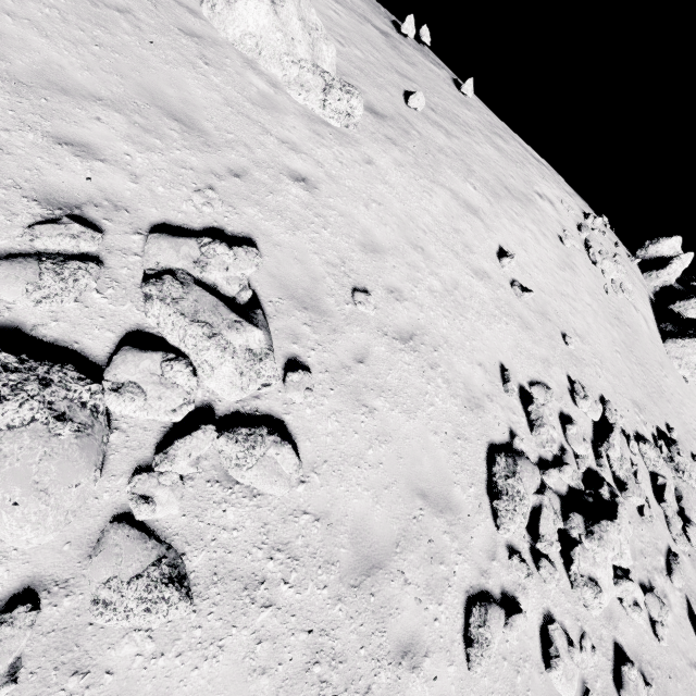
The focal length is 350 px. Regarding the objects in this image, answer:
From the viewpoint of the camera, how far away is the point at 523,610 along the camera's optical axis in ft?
19.8

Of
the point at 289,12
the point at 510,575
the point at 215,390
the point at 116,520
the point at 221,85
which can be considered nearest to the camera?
the point at 116,520

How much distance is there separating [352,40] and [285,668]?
17.1m

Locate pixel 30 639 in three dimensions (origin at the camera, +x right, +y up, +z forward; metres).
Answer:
(-2.59, -2.38, 2.84)

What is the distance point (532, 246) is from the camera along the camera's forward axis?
539 inches

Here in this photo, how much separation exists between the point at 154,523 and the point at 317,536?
6.36 feet

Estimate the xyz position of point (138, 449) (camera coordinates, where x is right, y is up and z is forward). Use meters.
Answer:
(-2.30, -1.12, 3.82)

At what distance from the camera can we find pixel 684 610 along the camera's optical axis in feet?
31.1

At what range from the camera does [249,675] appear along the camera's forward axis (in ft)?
11.6

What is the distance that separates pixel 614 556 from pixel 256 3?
49.6 feet

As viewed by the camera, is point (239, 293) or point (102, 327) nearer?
point (102, 327)

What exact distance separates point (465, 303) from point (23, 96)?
29.9 feet

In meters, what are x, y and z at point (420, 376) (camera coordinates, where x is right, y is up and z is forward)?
(1.46, -0.58, 7.04)

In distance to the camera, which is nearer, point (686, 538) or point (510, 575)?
point (510, 575)

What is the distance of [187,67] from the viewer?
23.4 ft

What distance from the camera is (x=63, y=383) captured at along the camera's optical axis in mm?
3535

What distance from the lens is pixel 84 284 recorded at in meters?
4.14

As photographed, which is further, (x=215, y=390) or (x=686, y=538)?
(x=686, y=538)

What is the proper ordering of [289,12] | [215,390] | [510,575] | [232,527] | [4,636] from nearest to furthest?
[4,636] < [232,527] < [215,390] < [510,575] < [289,12]

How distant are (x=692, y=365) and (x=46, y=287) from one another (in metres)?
27.7

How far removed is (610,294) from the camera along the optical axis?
55.2 ft

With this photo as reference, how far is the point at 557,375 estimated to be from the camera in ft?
34.5

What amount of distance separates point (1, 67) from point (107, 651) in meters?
7.34
